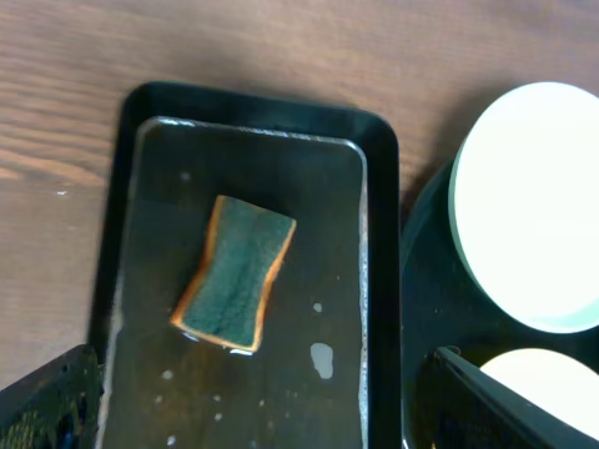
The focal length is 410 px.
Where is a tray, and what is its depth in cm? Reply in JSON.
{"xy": [297, 156], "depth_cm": 30.5}
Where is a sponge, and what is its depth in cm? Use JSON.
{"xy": [220, 313], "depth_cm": 24.5}
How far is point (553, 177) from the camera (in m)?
0.322
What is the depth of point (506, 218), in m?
0.309
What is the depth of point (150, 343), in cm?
26.0
